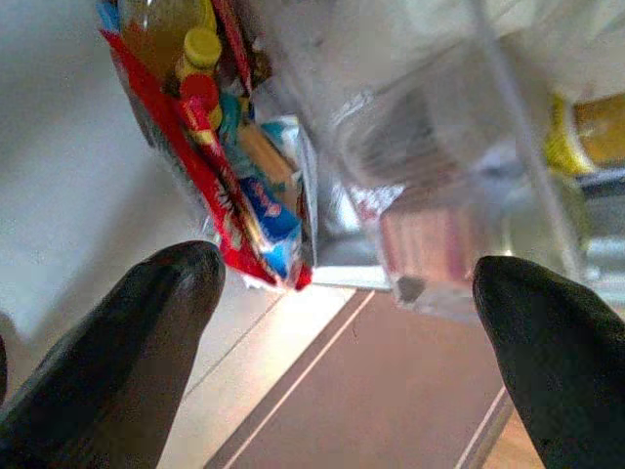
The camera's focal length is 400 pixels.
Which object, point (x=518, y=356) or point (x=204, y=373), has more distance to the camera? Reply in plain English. Looks like point (x=204, y=373).
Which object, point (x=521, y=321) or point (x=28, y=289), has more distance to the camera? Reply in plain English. Looks like point (x=28, y=289).
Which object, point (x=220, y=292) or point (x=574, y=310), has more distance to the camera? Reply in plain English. Looks like point (x=220, y=292).
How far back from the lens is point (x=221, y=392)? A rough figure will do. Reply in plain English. Point (x=221, y=392) sits about 721 millimetres away.
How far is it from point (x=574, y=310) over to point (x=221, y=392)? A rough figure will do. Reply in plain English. 742 millimetres
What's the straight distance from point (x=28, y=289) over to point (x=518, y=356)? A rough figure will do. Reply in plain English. I'd say 646 millimetres.
